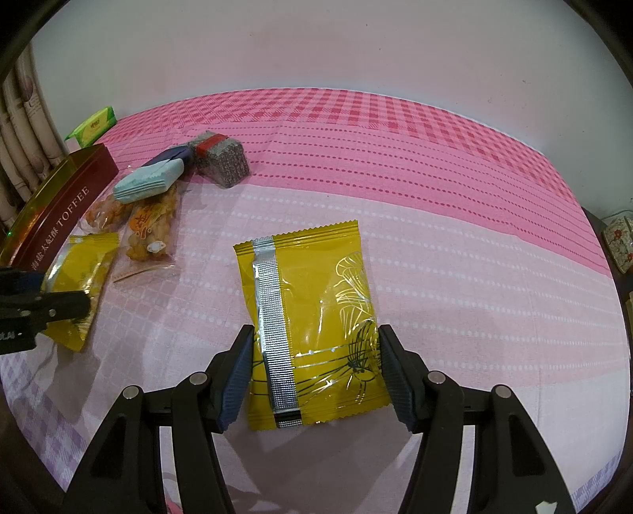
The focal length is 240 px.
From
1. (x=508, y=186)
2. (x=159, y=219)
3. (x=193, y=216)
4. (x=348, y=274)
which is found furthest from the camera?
(x=508, y=186)

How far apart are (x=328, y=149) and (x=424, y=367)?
8.32 inches

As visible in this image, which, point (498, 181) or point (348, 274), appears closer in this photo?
point (348, 274)

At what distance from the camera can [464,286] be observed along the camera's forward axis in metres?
0.139

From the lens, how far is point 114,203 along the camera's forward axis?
0.157 meters

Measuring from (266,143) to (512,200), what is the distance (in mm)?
273

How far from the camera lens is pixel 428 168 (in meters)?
0.207

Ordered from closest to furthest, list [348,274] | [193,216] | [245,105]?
[348,274]
[193,216]
[245,105]

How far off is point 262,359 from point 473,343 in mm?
119

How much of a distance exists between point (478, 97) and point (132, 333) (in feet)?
1.802

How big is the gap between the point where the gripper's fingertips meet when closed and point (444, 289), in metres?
0.084

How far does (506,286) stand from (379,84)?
1.231ft

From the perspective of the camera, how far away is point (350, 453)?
3.59 inches

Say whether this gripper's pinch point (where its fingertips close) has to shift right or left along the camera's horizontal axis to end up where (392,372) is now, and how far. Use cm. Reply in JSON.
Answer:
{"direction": "right", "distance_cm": 2.9}

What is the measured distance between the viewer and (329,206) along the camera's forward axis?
6.92 inches

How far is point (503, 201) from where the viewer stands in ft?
0.619

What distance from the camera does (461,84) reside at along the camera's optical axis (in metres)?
0.267

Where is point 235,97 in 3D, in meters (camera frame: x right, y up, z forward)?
(-0.141, 0.304, 0.338)

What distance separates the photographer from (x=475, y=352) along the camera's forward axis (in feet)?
0.379

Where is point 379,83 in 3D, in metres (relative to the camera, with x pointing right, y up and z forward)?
(0.110, 0.316, 0.315)

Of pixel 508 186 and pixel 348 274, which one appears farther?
pixel 508 186

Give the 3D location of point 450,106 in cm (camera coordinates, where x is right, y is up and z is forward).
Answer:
(23.8, 28.7, 30.9)

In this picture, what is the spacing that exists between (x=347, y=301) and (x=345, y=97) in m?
0.357

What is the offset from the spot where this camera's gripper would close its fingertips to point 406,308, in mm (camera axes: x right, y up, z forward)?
(51, 14, 3)

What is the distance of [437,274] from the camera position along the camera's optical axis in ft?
0.474

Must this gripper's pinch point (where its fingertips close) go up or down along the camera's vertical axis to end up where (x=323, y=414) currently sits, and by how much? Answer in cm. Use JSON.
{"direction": "down", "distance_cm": 2.8}

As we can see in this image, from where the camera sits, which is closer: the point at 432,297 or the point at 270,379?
the point at 270,379
